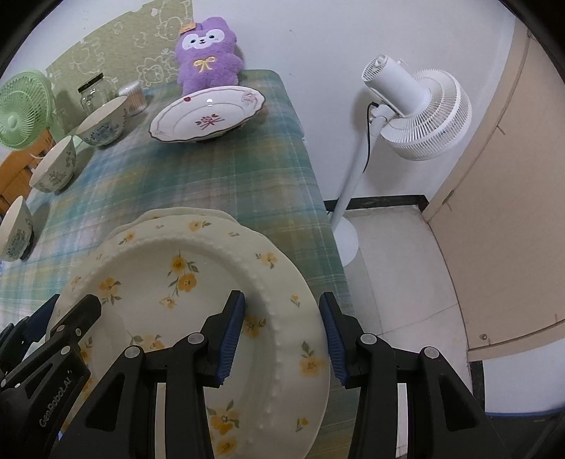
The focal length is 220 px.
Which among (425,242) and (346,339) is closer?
(346,339)

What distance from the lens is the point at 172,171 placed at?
237 millimetres

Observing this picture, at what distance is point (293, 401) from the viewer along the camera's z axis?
0.262ft

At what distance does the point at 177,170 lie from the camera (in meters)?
0.237

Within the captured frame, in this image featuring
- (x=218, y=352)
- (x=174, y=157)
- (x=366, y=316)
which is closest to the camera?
(x=218, y=352)

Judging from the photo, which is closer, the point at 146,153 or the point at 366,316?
the point at 146,153

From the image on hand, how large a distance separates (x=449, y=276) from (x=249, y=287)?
122.8 cm

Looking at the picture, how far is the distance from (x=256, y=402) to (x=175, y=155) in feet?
0.945

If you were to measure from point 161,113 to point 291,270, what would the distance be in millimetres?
332

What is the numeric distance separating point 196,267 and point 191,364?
0.086m

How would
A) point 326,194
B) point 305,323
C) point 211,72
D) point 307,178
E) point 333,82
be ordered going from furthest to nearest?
point 326,194
point 333,82
point 211,72
point 307,178
point 305,323

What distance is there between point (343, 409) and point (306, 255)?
13.0cm

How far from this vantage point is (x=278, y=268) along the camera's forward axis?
12.2 centimetres

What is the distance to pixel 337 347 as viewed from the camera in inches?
3.18

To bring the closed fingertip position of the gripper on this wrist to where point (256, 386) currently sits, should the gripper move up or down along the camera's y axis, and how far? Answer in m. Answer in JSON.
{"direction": "down", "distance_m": 0.037}

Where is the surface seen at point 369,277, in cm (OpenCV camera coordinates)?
(40.7, 16.2, 93.2)

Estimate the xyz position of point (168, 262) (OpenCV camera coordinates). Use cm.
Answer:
(-8.0, 1.5, 14.1)

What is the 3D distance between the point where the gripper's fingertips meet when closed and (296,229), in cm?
8.1

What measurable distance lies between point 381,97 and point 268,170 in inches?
15.01

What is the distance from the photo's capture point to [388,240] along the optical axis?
1016 millimetres

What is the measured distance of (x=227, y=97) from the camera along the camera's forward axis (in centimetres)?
30.1

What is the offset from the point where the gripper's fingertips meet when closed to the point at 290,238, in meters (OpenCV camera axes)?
(0.007, -0.039, 0.060)

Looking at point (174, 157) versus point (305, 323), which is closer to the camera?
point (305, 323)

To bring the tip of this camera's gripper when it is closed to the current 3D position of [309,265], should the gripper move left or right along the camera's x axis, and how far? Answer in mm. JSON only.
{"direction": "right", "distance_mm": 22}

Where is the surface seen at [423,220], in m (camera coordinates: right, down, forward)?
(0.829, -0.127, 1.071)

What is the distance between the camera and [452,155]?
71.0 cm

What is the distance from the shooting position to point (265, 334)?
0.104m
